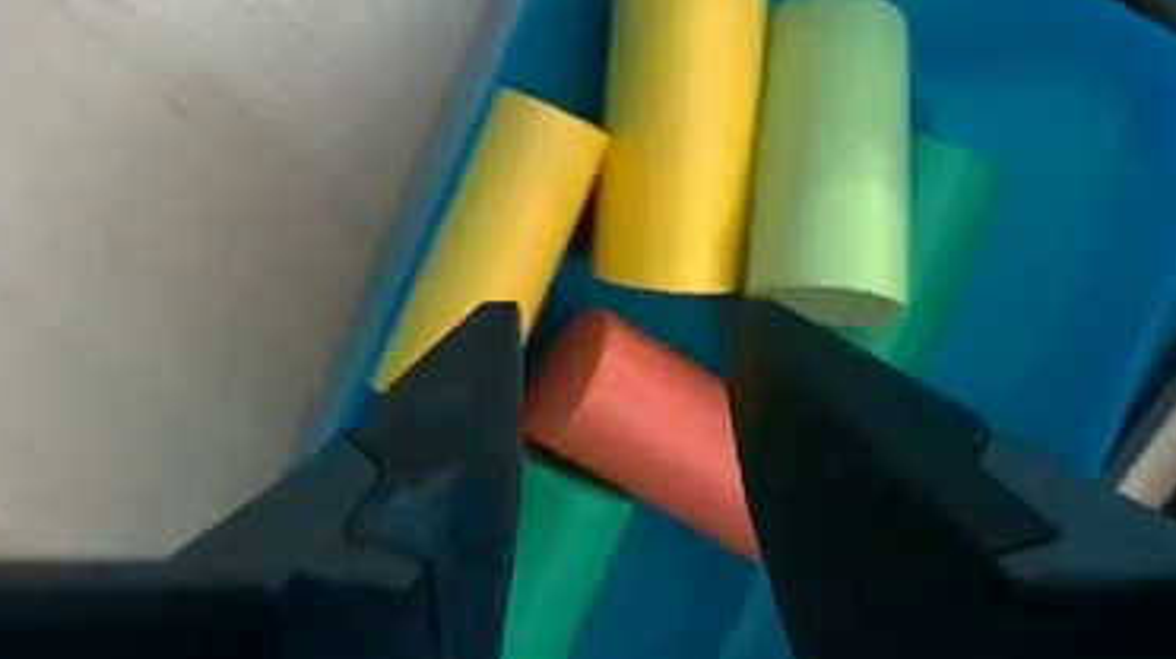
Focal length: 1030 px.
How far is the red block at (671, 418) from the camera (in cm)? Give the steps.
Real size ≈ 2.8 cm
Edge pixels: (629, 497), (699, 369)
Apparent size = sqrt((699 - 629)^2 + (497 - 369)^2) = 146 px
Depth = focal length * real size / apparent size = 1030 * 2.8 / 146 = 19.8 cm
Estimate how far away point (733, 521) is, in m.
0.202
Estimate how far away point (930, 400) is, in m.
0.080
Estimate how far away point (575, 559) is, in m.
0.198
